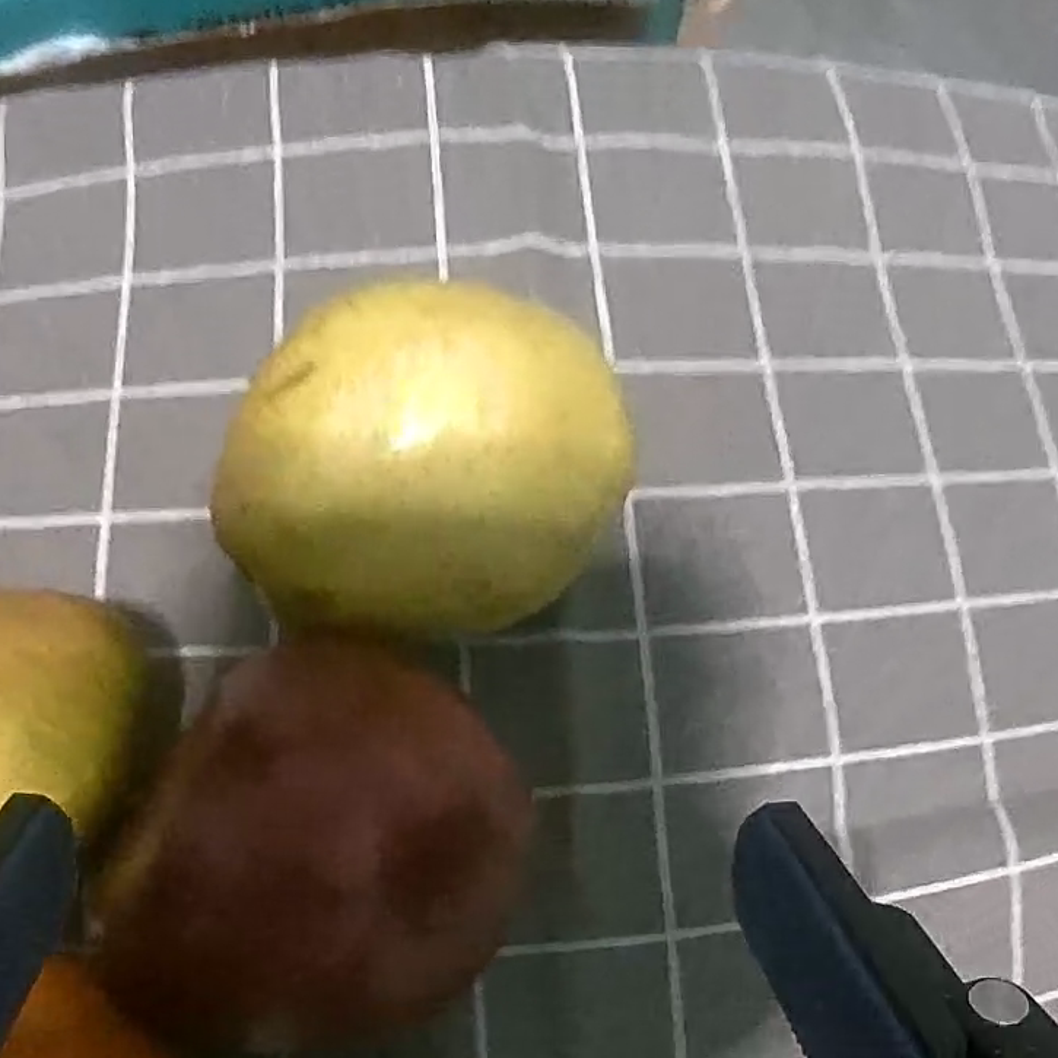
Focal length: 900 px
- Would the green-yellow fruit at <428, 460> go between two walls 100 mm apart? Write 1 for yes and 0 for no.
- 1
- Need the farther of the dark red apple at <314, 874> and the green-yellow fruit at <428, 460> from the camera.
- The green-yellow fruit
